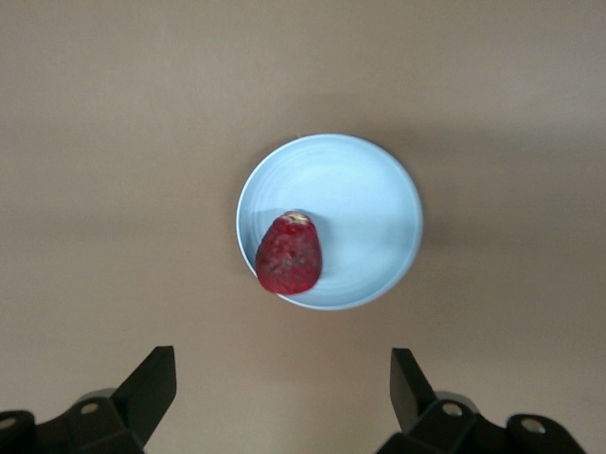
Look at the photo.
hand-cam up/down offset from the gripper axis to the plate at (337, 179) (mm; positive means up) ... +97
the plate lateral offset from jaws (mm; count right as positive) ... +44
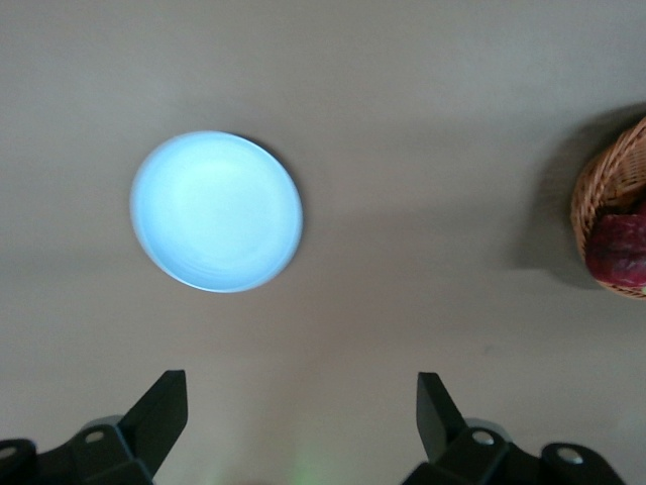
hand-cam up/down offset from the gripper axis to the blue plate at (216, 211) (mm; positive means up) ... +77
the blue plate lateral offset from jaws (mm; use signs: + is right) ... -127
